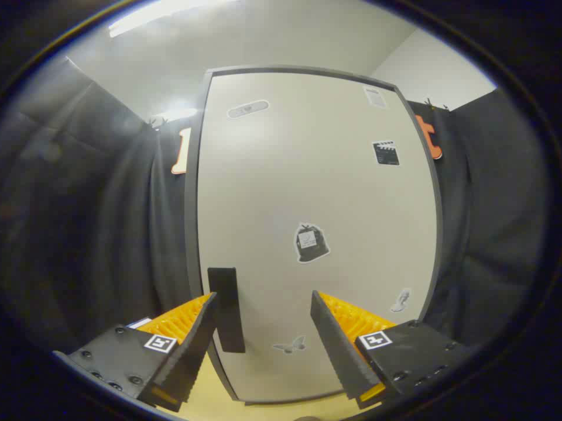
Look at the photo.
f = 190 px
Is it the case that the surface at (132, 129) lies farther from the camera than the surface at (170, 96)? No.
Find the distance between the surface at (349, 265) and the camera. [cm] 18.7 cm.
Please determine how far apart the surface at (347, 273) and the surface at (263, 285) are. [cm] 8.9 cm.
